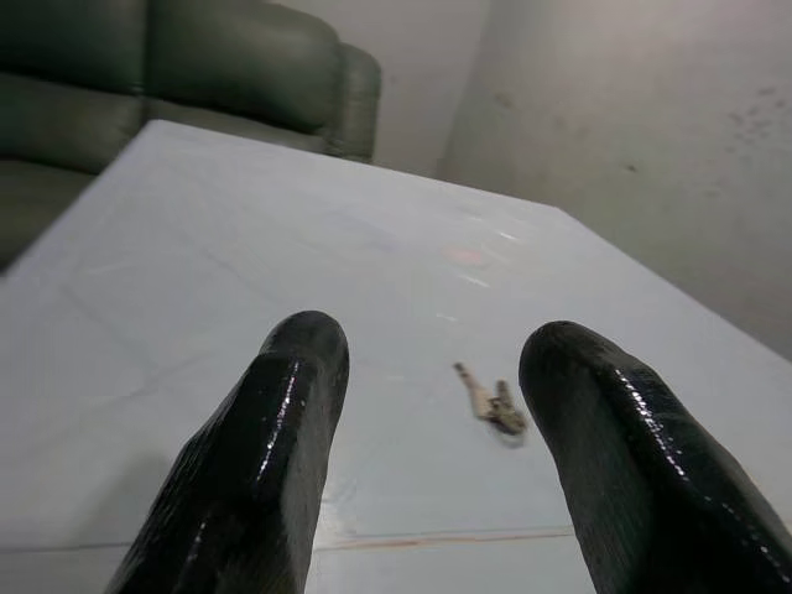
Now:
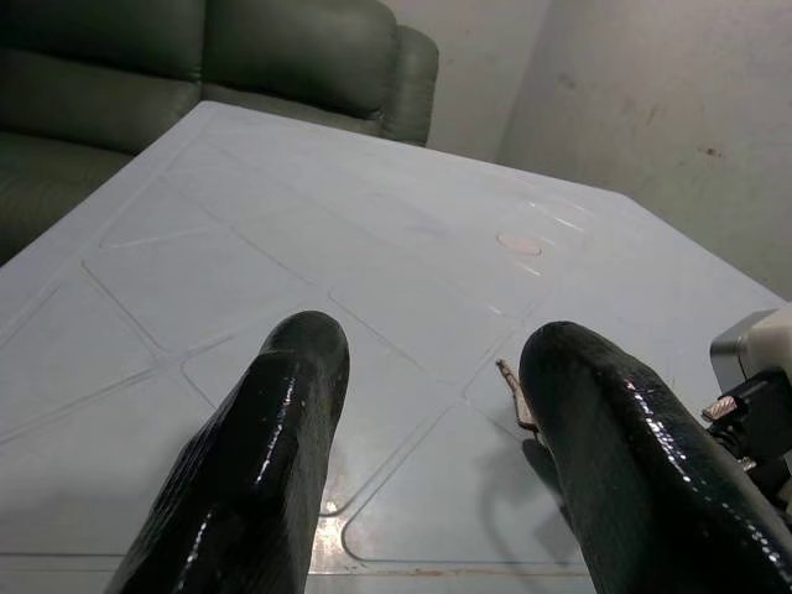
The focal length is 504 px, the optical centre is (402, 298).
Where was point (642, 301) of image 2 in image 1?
[577, 306]
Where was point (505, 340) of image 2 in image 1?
[461, 345]
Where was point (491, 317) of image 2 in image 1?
[447, 325]
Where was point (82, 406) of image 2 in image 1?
[90, 419]
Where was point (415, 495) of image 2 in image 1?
[394, 481]
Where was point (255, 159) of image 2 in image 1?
[213, 179]
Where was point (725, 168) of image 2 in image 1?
[646, 184]
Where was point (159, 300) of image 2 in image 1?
[143, 319]
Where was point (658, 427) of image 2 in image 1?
on the gripper
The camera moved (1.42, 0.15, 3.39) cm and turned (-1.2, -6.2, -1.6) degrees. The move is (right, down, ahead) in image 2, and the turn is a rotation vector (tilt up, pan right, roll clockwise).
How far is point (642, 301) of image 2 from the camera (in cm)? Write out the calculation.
Same point in image 1: (577, 306)
Lens distortion: small
Corrected for the turn = (577, 306) rotated by (1.2, 6.2, 1.6) degrees = (641, 301)
Disparity in x = 641 - 642 = -1 px, too small to triangulate
Depth ≈ 47.3 cm
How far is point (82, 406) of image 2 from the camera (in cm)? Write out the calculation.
Same point in image 1: (90, 419)
Lens distortion: small
Corrected for the turn = (90, 419) rotated by (1.2, 6.2, 1.6) degrees = (159, 394)
Disparity in x = 159 - 82 = 77 px
Pixels from centre = 159 - 402 = -243 px
Depth = (focal length · move right - pixels from centre · move ahead) / disparity = (504 · 1.42 - (-243) · 3.39) / 77 = (715.68 - (-823.77)) / 77 = 1539.45 / 77 = 20.0 cm
